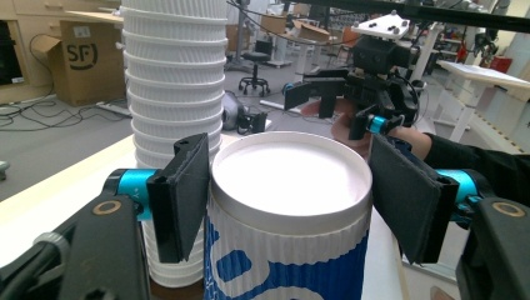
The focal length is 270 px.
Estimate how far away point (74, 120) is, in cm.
205.2
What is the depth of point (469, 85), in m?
2.556
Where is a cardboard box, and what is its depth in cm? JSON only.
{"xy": [85, 59], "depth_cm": 221.1}
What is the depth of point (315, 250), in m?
0.077
